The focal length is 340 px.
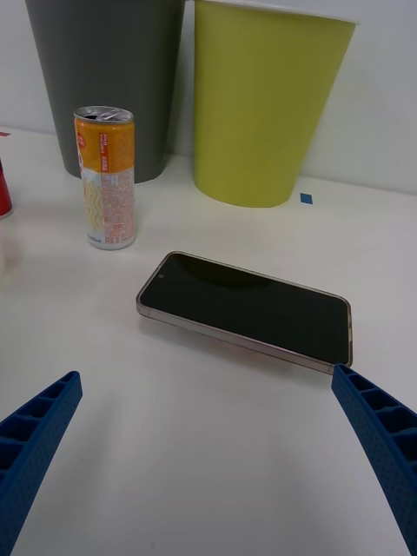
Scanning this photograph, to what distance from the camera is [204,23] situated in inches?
14.90

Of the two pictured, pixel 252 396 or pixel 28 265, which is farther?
pixel 28 265

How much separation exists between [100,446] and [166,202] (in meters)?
0.340

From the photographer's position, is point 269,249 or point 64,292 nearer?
point 64,292

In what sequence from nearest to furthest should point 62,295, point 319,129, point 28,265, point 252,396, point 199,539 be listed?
point 199,539 → point 252,396 → point 62,295 → point 28,265 → point 319,129

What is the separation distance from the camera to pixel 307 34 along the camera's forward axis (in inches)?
13.78

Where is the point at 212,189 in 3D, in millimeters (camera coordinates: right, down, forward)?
(7, -129, 496)

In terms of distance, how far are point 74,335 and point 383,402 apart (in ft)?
0.740

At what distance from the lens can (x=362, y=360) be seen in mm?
286

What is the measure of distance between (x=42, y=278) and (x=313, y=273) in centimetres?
28.0

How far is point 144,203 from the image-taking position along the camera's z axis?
46.4 cm

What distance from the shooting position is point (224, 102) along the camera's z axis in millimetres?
411

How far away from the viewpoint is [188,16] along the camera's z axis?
0.495 m

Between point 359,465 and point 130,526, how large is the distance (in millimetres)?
143

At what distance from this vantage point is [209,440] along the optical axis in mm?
217

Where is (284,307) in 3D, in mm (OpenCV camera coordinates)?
(61, 22, 268)

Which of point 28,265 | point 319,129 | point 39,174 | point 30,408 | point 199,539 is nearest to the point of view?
point 30,408

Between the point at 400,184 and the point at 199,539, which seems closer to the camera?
the point at 199,539

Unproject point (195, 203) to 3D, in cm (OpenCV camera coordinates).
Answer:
(-1.7, -10.6, 48.3)

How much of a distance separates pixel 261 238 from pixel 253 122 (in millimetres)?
142

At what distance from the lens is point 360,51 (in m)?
0.501

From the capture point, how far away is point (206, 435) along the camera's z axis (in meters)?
0.219

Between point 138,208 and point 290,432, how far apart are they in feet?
1.086
